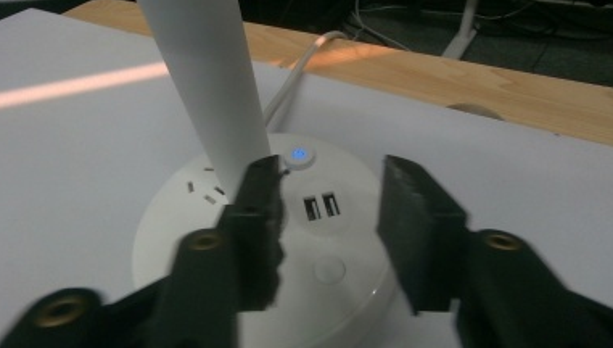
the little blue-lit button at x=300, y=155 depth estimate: 17.7cm
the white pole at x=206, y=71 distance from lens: 8.9cm
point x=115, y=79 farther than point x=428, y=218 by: 23.2cm
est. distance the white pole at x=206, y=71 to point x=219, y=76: 0.4cm
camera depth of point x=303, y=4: 138.7cm
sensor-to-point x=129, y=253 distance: 18.2cm
